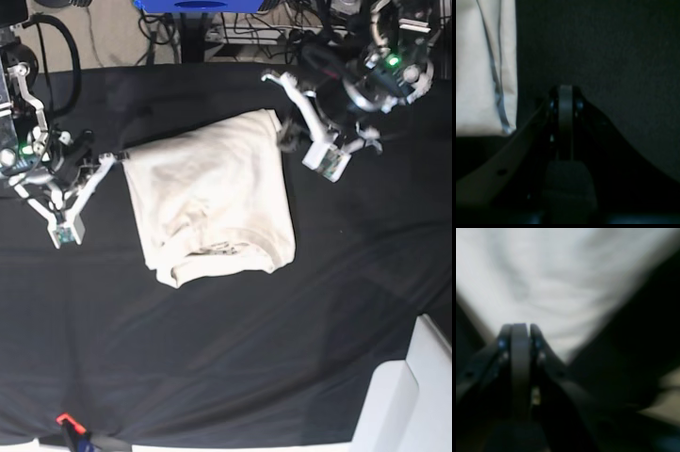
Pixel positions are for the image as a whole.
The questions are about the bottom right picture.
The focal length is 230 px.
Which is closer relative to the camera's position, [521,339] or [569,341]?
[521,339]

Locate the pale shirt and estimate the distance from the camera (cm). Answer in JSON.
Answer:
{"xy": [539, 259], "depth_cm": 19.2}

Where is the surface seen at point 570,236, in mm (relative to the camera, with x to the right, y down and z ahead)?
(1, -87, 202)

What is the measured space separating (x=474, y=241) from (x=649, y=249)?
15.2 centimetres

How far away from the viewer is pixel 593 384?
0.217 meters

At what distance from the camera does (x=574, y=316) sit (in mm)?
204

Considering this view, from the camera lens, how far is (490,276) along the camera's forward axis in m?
0.180

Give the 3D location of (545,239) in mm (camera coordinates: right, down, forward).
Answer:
(-20, -83, 194)

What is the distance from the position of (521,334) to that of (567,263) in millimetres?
115

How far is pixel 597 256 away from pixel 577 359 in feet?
0.298

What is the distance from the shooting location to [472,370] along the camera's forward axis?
0.271ft

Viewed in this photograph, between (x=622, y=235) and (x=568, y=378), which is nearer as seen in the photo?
(x=568, y=378)

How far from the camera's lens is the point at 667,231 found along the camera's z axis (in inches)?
9.13

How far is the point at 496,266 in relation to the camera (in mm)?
182

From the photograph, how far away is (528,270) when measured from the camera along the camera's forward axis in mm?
190

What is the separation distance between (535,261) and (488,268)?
39 mm

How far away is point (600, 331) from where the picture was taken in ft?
0.704
